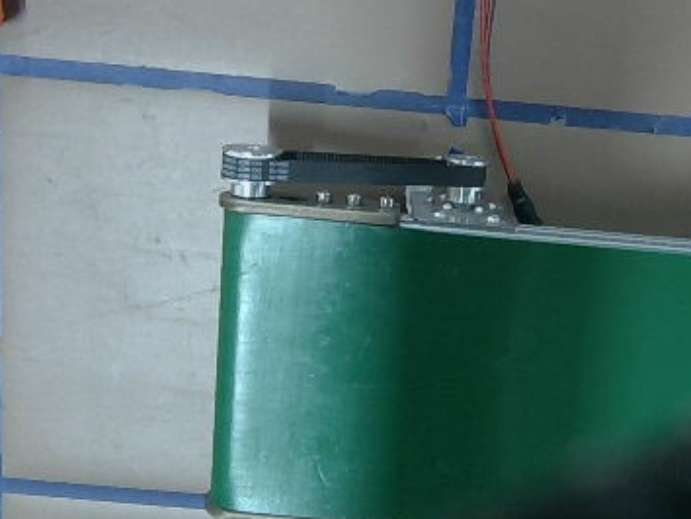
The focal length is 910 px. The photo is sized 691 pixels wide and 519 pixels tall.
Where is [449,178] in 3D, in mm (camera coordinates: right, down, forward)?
(50, -39, 429)

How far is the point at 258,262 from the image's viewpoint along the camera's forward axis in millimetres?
417

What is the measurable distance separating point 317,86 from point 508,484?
0.723 ft

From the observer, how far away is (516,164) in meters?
0.469

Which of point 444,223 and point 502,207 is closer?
point 444,223

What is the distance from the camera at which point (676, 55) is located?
0.451m

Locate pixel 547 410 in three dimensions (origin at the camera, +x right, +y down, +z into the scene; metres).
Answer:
(0.096, 0.072, 0.429)

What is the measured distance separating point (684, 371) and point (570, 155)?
0.406 ft

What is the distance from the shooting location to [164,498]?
0.530 metres

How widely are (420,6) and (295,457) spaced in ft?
0.760

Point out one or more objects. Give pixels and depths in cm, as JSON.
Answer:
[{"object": "conveyor belt", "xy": [377, 352], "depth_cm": 42.6}]

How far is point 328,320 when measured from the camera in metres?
0.423

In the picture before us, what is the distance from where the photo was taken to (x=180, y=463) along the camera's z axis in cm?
52.4

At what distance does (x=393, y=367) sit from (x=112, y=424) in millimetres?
184

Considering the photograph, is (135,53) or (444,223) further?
(135,53)

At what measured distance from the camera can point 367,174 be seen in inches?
16.44

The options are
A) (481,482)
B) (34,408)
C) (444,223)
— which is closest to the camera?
(444,223)

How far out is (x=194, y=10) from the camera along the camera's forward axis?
457mm
